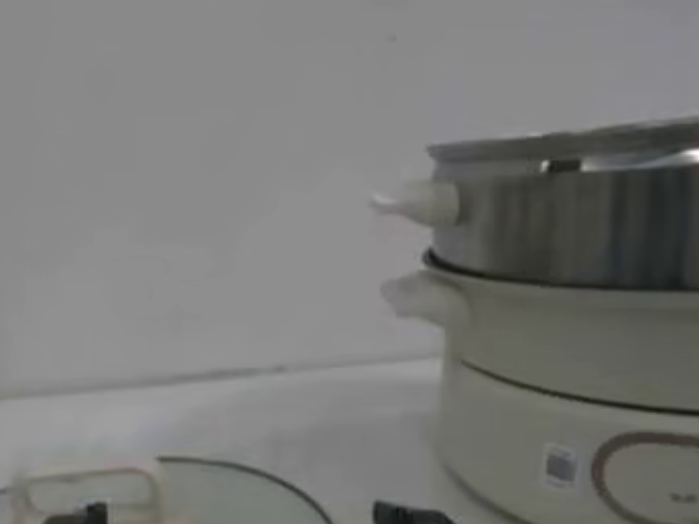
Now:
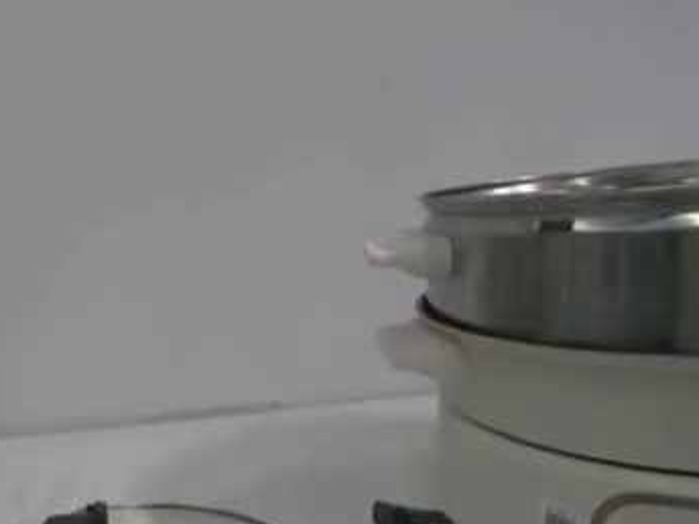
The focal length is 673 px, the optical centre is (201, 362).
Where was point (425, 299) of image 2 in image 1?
[431, 252]
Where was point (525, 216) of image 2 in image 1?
[533, 157]
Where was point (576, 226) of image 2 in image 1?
[583, 166]
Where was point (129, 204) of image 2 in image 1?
[134, 163]
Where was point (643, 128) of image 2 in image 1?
[652, 88]
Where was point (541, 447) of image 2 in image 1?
[544, 391]
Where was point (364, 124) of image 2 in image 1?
[371, 83]
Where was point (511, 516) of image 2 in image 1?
[513, 461]
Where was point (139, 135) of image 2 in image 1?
[144, 93]
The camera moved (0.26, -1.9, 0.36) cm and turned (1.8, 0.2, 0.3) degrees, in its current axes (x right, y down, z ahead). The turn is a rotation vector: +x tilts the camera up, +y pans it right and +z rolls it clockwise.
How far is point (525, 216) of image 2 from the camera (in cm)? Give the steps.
Same point in image 1: (533, 157)
Lens distortion: small
Without the rotation = (533, 157) rotated by (-1.8, -0.2, -0.3) degrees = (526, 179)
Parallax in y = 179 − 216 = -37 px
Pixels from centre = 179 − 362 = -183 px
Depth = (focal length × move down − pixels from centre × move ahead) ÷ parallax = (673 × (-1.9) − (-183) × 0.36) ÷ (-37) = (-1278.7 − (-65.88)) ÷ (-37) = -1212.82 ÷ (-37) = 32.8 cm
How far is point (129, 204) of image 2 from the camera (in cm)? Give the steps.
Same point in image 1: (134, 163)
Lens distortion: small
Without the rotation = (134, 163) rotated by (-1.8, -0.2, -0.3) degrees = (131, 186)
Parallax in y = 186 − 204 = -18 px
Pixels from centre = 186 − 362 = -176 px
Depth = (focal length × move down − pixels from centre × move ahead) ÷ parallax = (673 × (-1.9) − (-176) × 0.36) ÷ (-18) = (-1278.7 − (-63.36)) ÷ (-18) = -1215.34 ÷ (-18) = 67.5 cm
